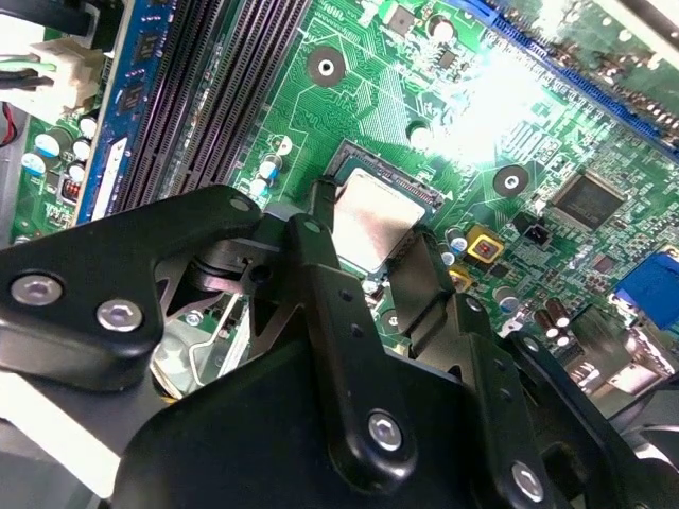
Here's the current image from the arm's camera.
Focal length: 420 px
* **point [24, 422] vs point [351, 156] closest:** Point [24, 422]
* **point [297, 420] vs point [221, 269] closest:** Point [297, 420]
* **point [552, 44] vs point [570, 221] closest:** Point [552, 44]
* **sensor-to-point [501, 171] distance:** 15 cm
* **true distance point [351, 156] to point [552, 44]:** 7 cm
